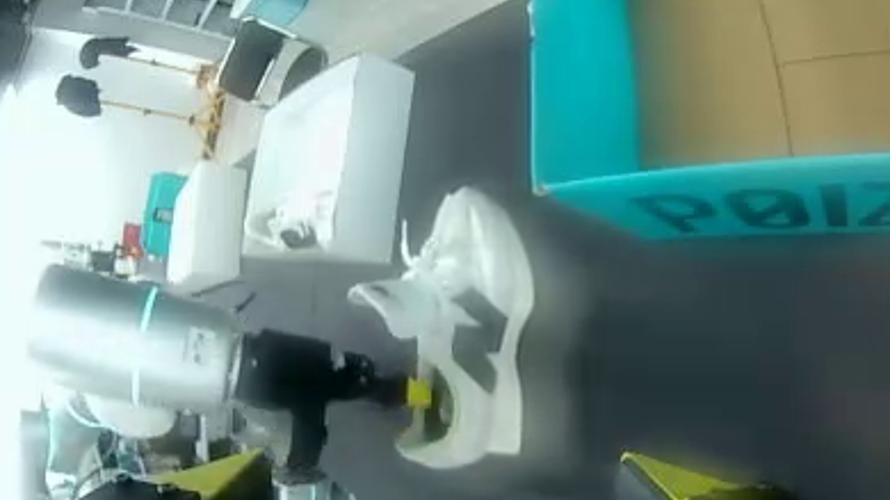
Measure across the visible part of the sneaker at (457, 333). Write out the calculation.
Real size ≈ 22.8 cm
Edge pixels: (427, 241), (497, 453)
Apparent size = √((497 − 427)² + (453 − 241)²) = 223 px
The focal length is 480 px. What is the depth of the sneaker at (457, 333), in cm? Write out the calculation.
Depth = focal length × real size ÷ apparent size = 480 × 22.8 ÷ 223 = 49.1 cm
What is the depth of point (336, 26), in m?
2.75
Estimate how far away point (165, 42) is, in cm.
369.5
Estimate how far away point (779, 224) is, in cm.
27.6
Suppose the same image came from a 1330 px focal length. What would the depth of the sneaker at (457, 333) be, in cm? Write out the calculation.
Depth = focal length × real size ÷ apparent size = 1330 × 22.8 ÷ 223 = 136.0 cm
